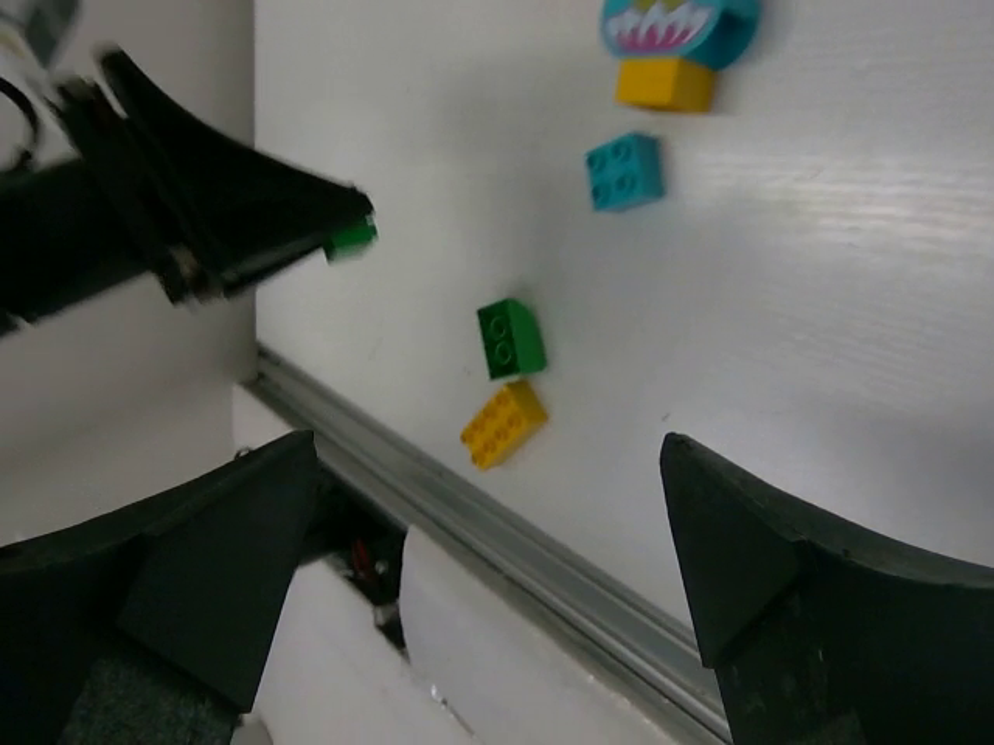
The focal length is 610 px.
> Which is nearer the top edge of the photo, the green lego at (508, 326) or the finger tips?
the green lego at (508, 326)
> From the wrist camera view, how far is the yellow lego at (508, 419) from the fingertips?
23.6 cm
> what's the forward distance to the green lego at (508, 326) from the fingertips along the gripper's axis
18.1 cm
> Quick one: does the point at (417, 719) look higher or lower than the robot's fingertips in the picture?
lower
